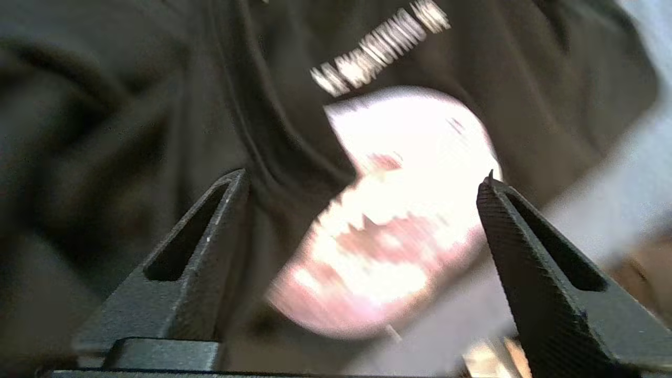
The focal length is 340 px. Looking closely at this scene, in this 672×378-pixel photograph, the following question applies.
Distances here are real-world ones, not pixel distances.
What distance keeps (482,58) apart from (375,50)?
6.0 cm

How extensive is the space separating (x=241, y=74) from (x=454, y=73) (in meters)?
0.106

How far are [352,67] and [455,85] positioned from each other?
0.056 metres

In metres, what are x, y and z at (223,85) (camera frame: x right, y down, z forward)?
(-0.049, -0.047, 0.148)

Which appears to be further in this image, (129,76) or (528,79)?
(528,79)

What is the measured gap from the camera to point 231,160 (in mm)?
146

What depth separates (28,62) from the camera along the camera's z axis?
12.4 cm

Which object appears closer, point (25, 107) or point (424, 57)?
point (25, 107)

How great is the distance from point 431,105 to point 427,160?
28 mm

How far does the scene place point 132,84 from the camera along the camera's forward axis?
0.137 m

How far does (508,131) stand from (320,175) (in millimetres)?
116

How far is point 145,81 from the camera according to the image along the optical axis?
139 millimetres

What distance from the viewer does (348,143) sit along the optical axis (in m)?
0.162

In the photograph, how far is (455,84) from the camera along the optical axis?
0.579 feet

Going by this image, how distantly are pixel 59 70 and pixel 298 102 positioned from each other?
91 millimetres

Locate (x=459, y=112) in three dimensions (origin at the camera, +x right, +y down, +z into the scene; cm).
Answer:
(6.5, -4.3, 18.0)

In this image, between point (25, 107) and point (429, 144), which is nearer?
point (25, 107)

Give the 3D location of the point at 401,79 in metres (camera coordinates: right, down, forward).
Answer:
(0.032, -0.056, 0.168)

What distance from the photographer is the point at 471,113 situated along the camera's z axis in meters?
0.183

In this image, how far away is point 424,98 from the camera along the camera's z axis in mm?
173

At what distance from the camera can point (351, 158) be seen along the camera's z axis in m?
0.162
